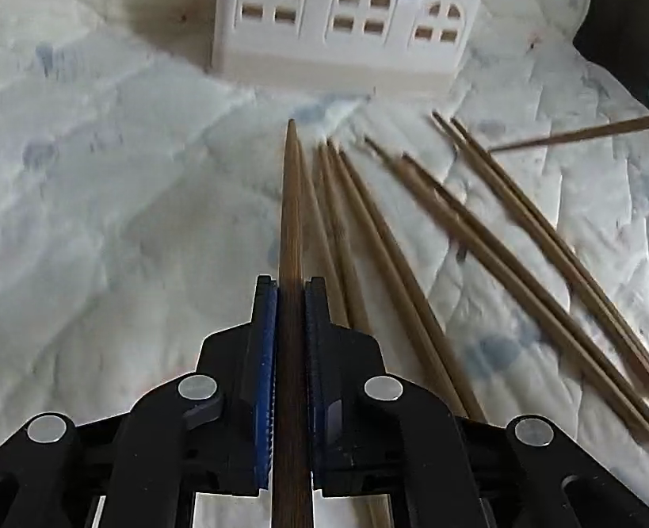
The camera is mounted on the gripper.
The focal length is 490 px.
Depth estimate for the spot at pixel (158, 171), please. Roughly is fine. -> 24 centimeters.
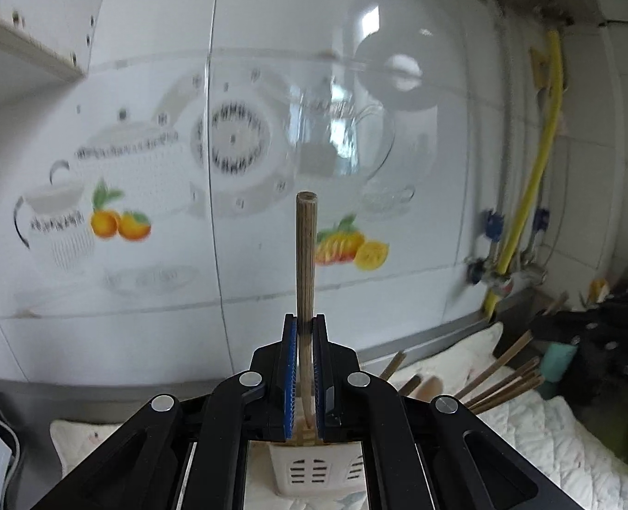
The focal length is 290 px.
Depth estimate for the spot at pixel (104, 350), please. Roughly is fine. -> 25 centimeters.
